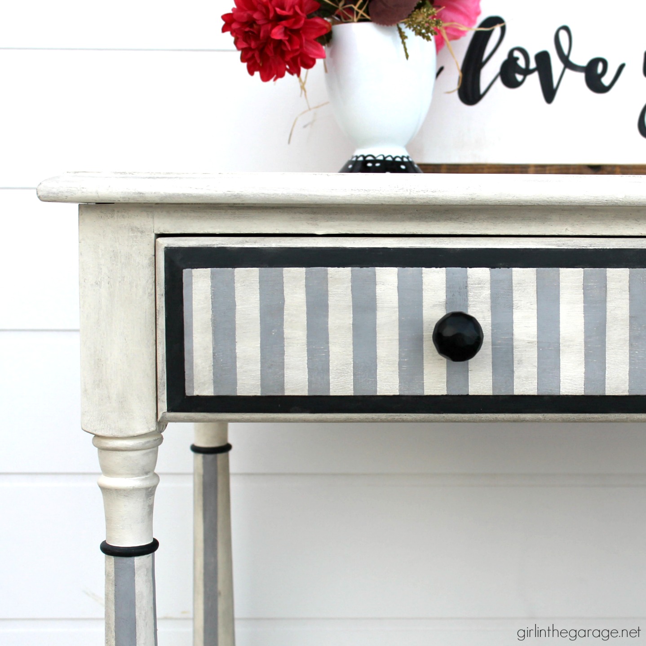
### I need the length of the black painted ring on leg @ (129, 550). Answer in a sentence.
The span of the black painted ring on leg @ (129, 550) along its longest direction is 0.039 m.

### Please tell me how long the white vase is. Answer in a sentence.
Measured along its longest side, the white vase is about 0.131 m.

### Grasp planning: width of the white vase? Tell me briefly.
Edge to edge, the white vase spans 0.090 m.

